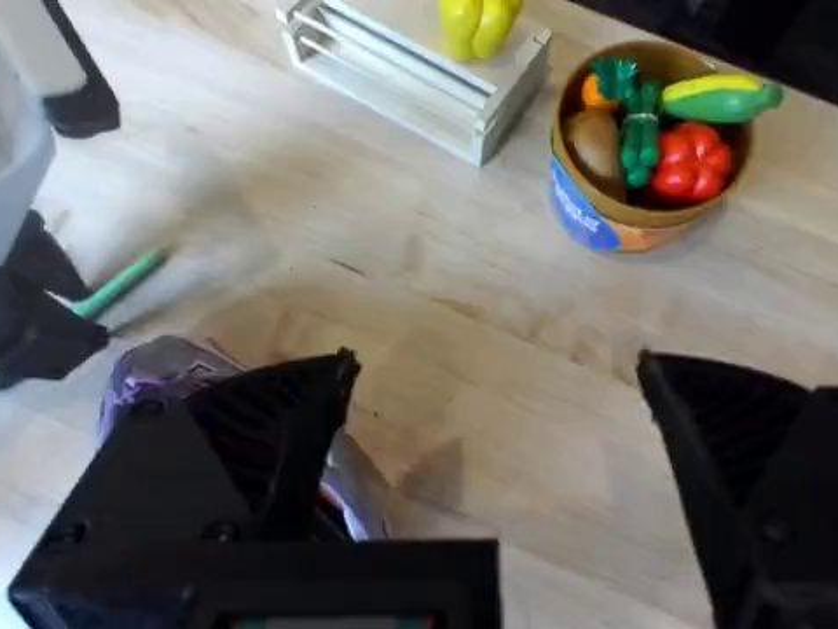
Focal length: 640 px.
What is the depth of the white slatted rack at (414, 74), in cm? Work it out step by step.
Actual span ≈ 20.1 cm
Edges: (282, 39), (527, 101)
Span in pixels = √((527 − 282)² + (101 − 39)²) = 253 px
Depth = focal length × actual span / span in pixels = 640 × 20.1 / 253 = 50.8 cm
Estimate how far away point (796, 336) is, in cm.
49.2
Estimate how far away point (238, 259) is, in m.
0.484
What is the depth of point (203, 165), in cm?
50.6
